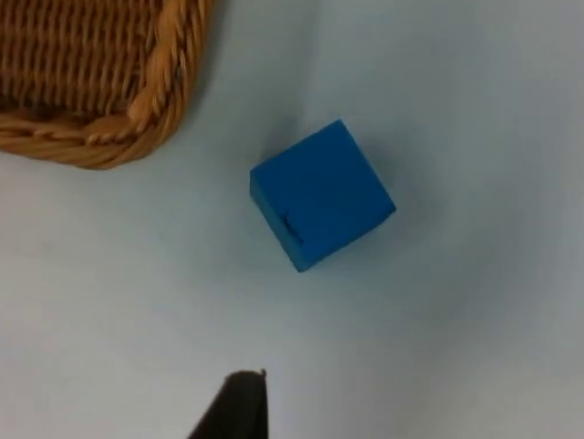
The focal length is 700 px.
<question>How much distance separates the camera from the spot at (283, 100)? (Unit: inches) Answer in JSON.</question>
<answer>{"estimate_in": 14.7}</answer>
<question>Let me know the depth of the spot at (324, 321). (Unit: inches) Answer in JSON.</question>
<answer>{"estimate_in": 14.0}</answer>
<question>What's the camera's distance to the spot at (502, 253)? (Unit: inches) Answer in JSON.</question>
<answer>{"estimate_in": 14.4}</answer>
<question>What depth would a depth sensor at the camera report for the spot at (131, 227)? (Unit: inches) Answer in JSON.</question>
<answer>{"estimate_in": 14.0}</answer>
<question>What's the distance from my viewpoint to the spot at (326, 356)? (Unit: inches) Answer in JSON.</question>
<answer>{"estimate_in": 13.8}</answer>
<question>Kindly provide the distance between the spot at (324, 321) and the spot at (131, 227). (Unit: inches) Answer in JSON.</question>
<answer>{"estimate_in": 4.3}</answer>
